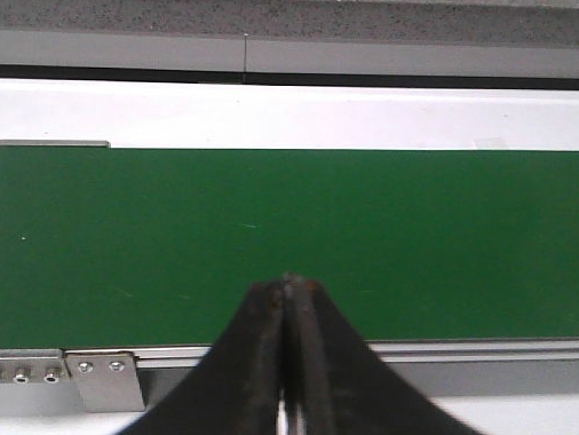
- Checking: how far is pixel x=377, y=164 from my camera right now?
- Maybe 390mm.
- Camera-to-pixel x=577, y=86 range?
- 593mm.
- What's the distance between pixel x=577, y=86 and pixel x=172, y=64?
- That's roughly 420mm.
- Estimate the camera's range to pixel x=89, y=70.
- Close to 537mm.
